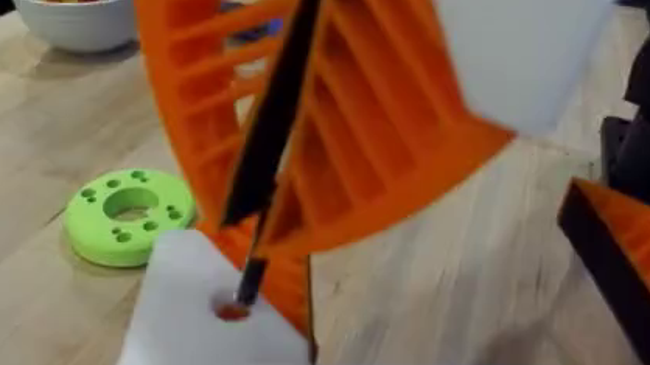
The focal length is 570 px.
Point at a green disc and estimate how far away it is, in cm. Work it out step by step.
Pixel: (132, 205)
Edges: (66, 218), (193, 218)
Size in pixels = 193 - 66 = 127 px
Real size ≈ 8.6 cm
Depth = focal length · real size / size in pixels = 570 · 8.6 / 127 = 38.6 cm
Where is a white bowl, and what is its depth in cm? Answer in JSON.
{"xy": [92, 27], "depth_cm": 57.9}
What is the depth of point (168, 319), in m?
0.136
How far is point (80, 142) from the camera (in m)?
0.495
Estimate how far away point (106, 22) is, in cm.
58.3
